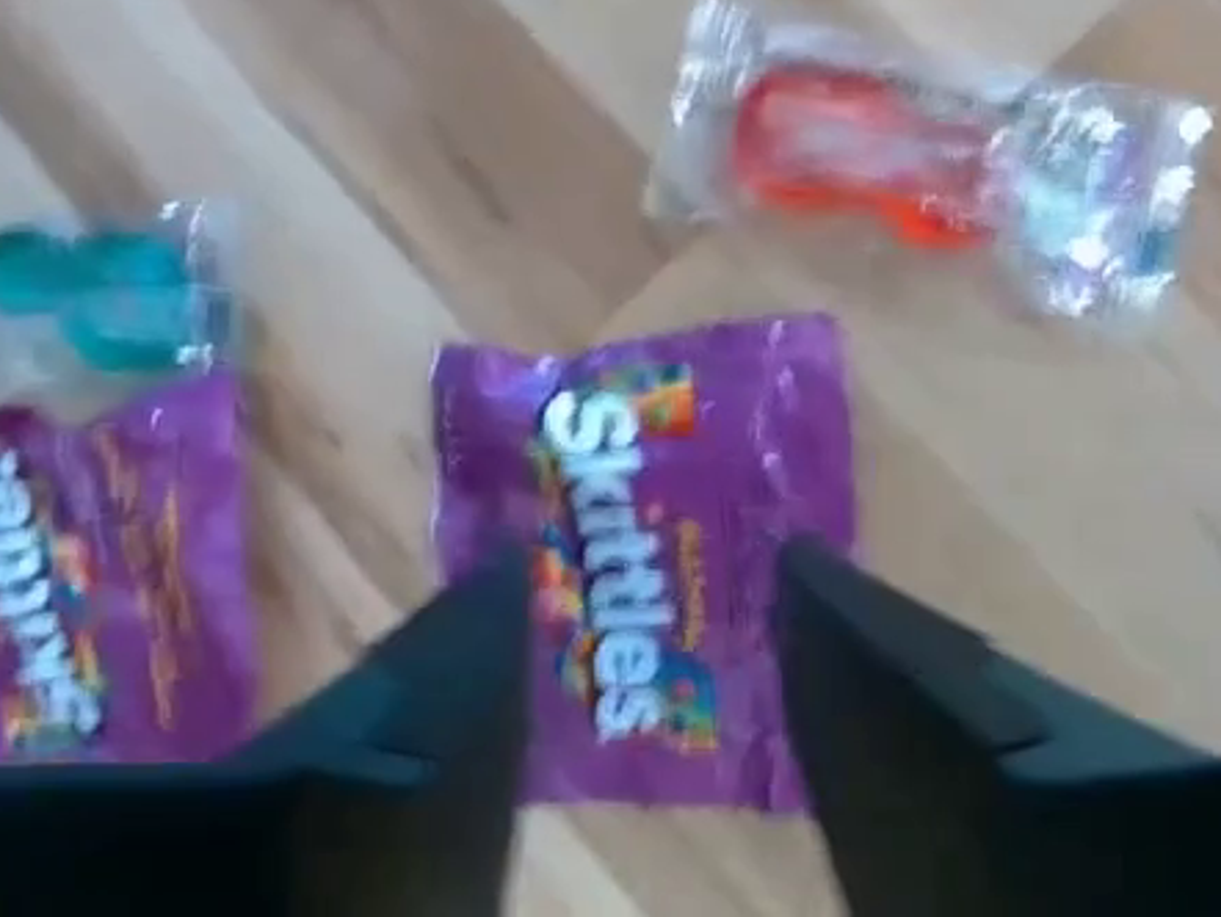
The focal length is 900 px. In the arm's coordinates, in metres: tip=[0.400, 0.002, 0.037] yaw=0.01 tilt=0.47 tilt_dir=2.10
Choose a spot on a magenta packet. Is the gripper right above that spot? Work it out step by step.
Magenta packet: at (650, 451)
Going straight down, the gripper lands at: (696, 545)
Error right in the picture ≈ -0.008 m
Error up in the picture ≈ 0.016 m
Picture right, in the arm's axes = (cos(yaw), sin(yaw)) = (cos(0.01), sin(0.01)) = (1.000, 0.010)
Picture up, in the arm's axes = (-sin(yaw), cos(yaw)) = (-0.010, 1.000)
Move = error right * picture right + error up * picture up = -0.008 * (1.000, 0.010) + 0.016 * (-0.010, 1.000) = (-0.008, 0.016) m
Target = tip + move = (0.400, 0.002) + (-0.008, 0.016) = (0.392, 0.018) m
Length of the move = sqrt((-0.008)^2 + 0.016^2) = 0.018 m
Lined up (within 0.02 m)? 0.018 < 0.02, so yes
